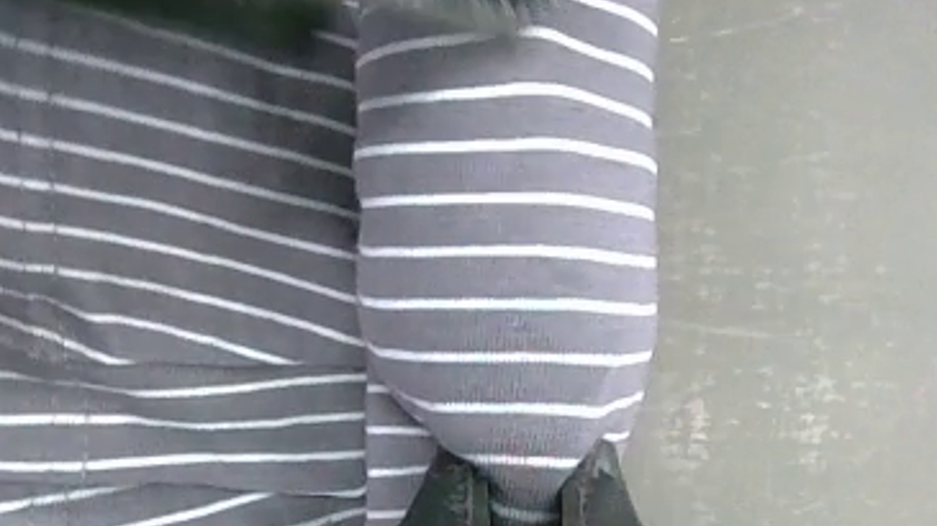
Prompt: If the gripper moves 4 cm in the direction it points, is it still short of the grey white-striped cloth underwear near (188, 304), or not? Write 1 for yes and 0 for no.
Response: 0

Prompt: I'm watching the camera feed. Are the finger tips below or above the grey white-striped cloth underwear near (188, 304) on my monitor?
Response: The finger tips appear below the grey white-striped cloth underwear near (188, 304) in the camera image.

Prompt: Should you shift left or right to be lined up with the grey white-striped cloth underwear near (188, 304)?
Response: Left, judging by the image.

